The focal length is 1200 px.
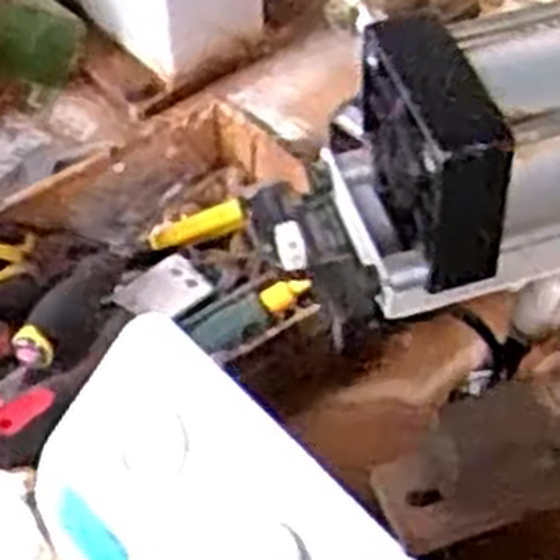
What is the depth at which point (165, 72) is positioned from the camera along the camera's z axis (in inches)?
38.24

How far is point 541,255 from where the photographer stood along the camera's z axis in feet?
1.48

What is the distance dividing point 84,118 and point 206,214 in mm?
179

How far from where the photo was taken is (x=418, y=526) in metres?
0.45

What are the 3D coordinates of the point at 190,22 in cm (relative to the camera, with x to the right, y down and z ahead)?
(-7.4, -21.3, 99.6)

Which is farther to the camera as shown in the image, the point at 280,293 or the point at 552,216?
the point at 280,293

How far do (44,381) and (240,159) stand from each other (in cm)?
23.9

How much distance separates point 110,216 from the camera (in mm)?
879

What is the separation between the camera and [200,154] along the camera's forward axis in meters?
0.87

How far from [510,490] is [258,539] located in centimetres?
16.6

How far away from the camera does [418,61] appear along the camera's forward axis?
0.42 m

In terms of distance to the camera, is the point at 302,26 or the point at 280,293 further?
the point at 302,26

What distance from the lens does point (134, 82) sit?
971mm

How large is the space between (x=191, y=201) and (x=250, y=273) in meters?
0.10

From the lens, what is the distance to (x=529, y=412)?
0.43 meters

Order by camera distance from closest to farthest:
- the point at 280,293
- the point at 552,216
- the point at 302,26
1. the point at 552,216
2. the point at 280,293
3. the point at 302,26

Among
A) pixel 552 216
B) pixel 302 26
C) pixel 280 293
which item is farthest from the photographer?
pixel 302 26

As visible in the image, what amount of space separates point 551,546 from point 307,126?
39.5 cm

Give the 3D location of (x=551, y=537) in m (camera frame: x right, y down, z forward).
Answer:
(0.162, 0.154, 0.716)

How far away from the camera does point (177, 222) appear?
2.790ft

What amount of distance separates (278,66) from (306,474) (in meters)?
0.51

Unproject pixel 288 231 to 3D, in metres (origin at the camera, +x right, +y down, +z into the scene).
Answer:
(0.003, -0.020, 0.482)
